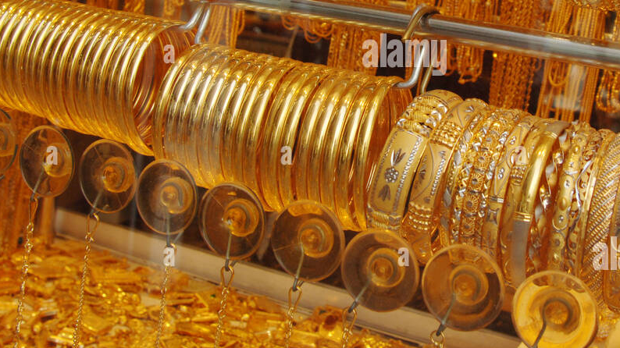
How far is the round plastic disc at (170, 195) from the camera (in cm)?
61.3
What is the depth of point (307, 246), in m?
0.578
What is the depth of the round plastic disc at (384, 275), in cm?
56.1
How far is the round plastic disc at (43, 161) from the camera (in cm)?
65.9
